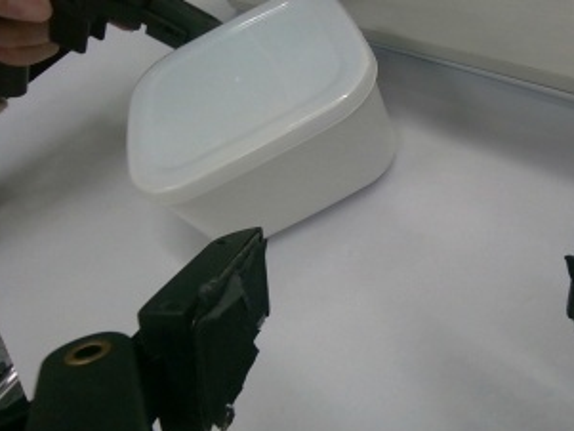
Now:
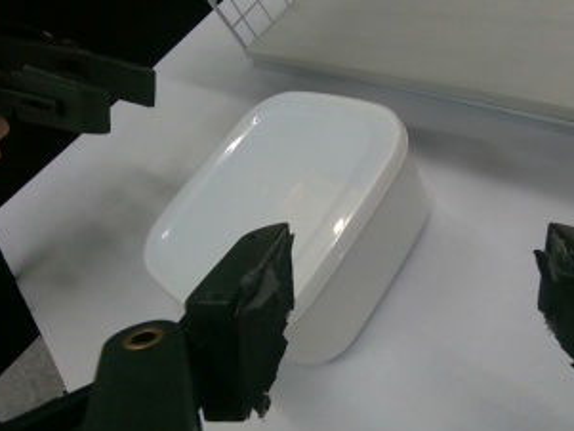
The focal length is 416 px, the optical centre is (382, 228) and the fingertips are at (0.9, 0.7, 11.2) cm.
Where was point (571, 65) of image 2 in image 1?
out of view
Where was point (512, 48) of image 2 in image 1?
[517, 14]
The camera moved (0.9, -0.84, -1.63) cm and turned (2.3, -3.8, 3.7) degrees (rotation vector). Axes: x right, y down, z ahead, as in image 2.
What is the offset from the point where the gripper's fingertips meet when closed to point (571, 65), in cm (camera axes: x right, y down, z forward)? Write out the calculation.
Match in image 1: out of view, so can't triangulate
Depth ~ 23.2 cm
Right of the camera = (x - centre x) * depth / focal length = (571 - 382) * 23.2 / 416 = 10.5 cm
Down from the camera = (y - centre y) * depth / focal length = (65 - 228) * 23.2 / 416 = -9.1 cm
Offset = (right, down, depth) - fingertips = (10.5, -9.1, 23.2) - (0.9, 0.7, 11.2) = (9.6, -9.8, 12.0) cm
Would closing now pinch that exact spot? no
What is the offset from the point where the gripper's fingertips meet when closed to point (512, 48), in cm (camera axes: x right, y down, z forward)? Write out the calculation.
Match in image 1: (517, 14)
Lens distortion: small
Corrected for the turn = (517, 14) rotated by (-2.3, 3.8, -3.7) degrees = (531, 21)
Disparity in y = 21 - 48 = -27 px
Pixels from centre = 21 - 228 = -207 px
Depth = (focal length * move down - pixels from centre * move ahead) / disparity = (416 * (-0.84) - (-207) * (-1.63)) / (-27) = (-349.44 - 337.41) / (-27) = -686.85 / (-27) = 25.4 cm
Right of the camera = (x - centre x) * depth / focal length = (512 - 382) * 25.4 / 416 = 7.9 cm
Down from the camera = (y - centre y) * depth / focal length = (48 - 228) * 25.4 / 416 = -11.0 cm
Offset = (right, down, depth) - fingertips = (7.9, -11.0, 25.4) - (0.9, 0.7, 11.2) = (7.0, -11.7, 14.2) cm
Would closing now pinch that exact spot? no
